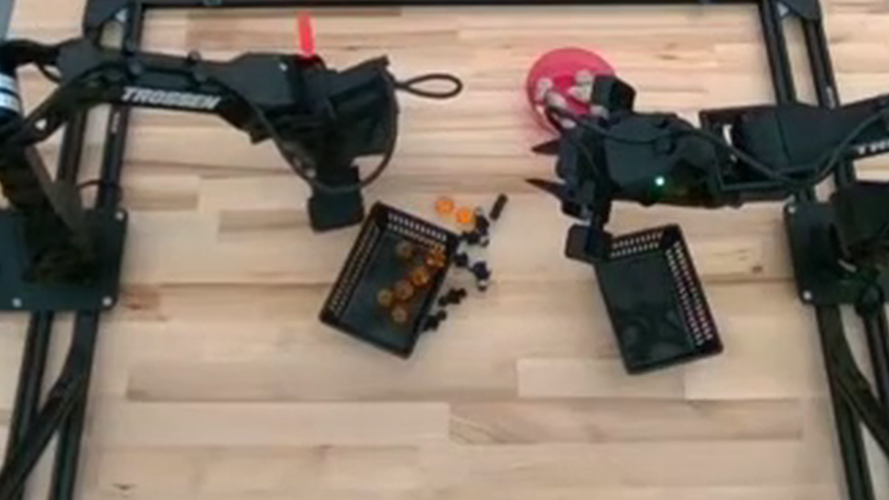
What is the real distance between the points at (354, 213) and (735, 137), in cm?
41.7
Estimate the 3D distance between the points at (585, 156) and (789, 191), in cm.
17.2
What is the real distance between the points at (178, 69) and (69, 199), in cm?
25.4
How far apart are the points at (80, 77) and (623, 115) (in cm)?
49.3
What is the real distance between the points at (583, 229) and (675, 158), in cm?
14.6
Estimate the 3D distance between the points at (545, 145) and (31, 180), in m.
0.495
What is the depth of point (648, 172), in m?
0.698
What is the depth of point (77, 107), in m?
0.714
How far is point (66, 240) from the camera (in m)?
0.899
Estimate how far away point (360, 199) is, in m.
0.965
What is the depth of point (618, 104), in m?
0.841
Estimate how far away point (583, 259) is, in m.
0.809
